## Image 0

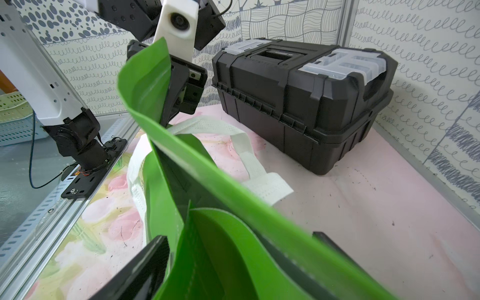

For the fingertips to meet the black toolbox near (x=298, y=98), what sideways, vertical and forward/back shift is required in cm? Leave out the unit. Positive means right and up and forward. +10.3, +2.6, +23.5
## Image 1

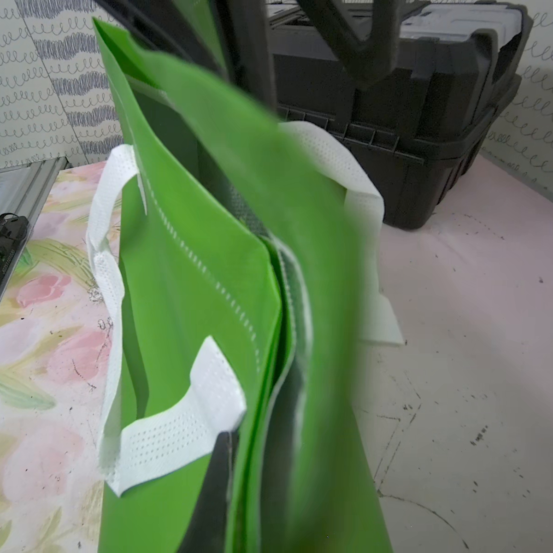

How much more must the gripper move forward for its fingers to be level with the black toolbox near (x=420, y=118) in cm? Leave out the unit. 26.2
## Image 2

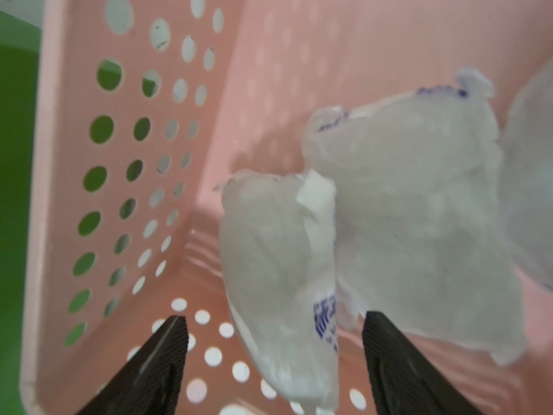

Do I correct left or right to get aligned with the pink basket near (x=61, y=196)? left
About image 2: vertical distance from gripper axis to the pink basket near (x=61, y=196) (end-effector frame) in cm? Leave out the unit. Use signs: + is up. +5.3
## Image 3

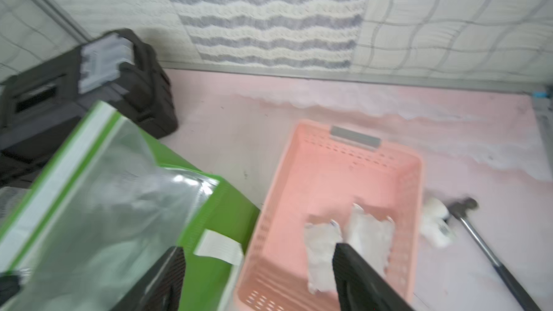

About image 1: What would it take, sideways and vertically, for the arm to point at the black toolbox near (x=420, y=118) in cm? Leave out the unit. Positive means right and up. +17.2, +7.6
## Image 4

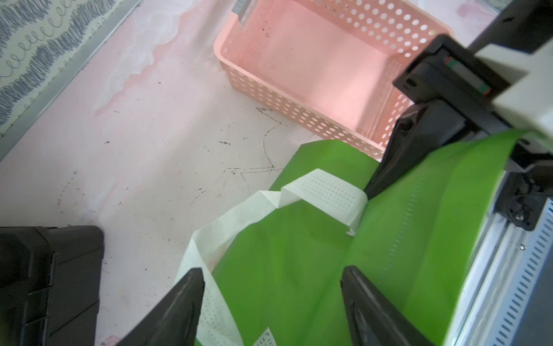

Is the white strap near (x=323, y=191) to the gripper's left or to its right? right
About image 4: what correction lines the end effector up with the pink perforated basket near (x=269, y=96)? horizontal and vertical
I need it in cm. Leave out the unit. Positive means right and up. -0.5, +4.7
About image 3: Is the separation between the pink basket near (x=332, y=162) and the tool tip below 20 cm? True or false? False
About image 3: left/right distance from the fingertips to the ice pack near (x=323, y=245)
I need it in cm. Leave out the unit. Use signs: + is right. +11.2
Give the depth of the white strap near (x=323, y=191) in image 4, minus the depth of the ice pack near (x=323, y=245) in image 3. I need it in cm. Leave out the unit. -21.4
